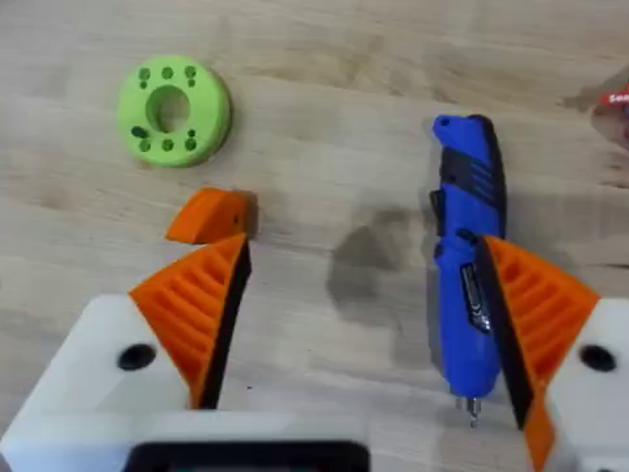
<question>Guess how far pixel <1, 202> is from the lens. Report lengths in centimeters.</question>
<answer>44.2cm</answer>
<question>Which has the larger distance to the camera, pixel <337, 180> or pixel <448, 260>?</question>
<answer>Pixel <337, 180></answer>
<question>Which one is closer to the lens, pixel <79, 68> or pixel <493, 29>, in this image?</question>
<answer>Pixel <493, 29></answer>
<question>Length of the straight line joining pixel <426, 172> and pixel <38, 328>, in centimeters?</question>
<answer>35.5cm</answer>
<question>is pixel <38, 328> closer than 24cm to the camera
Answer yes or no.</question>
<answer>No</answer>
